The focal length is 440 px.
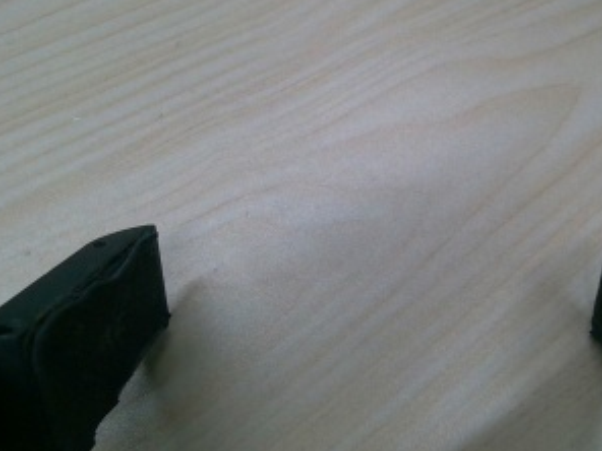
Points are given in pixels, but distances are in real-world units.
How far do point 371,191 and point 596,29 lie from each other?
0.094 meters

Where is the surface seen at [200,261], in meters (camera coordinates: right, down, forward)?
(-0.024, 0.009, 0.109)

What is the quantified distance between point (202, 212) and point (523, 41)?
10.9 cm

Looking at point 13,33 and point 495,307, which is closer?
point 495,307

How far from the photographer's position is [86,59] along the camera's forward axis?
0.454 ft

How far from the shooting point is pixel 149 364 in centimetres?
10.0

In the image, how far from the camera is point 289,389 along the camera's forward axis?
9.6 cm

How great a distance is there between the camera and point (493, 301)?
10.0 centimetres

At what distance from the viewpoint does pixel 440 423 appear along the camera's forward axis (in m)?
0.091

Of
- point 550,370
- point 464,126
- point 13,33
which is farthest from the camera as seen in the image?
point 13,33

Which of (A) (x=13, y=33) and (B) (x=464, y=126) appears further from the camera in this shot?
(A) (x=13, y=33)

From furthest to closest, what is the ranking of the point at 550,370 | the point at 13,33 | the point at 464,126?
the point at 13,33
the point at 464,126
the point at 550,370

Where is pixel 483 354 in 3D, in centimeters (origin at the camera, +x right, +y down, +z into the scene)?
(4.1, 2.9, 9.5)

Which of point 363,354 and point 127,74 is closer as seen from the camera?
point 363,354

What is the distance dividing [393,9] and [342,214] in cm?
7.5

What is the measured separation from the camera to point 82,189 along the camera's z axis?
0.391ft

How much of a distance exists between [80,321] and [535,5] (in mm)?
155

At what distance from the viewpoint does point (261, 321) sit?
102 mm

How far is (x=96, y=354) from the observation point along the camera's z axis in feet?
0.224

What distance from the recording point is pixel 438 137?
118 mm

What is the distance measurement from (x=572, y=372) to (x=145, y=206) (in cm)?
10.9

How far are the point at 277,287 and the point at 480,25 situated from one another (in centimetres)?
10.4

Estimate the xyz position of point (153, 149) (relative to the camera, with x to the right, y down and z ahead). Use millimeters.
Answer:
(-40, -21, 123)
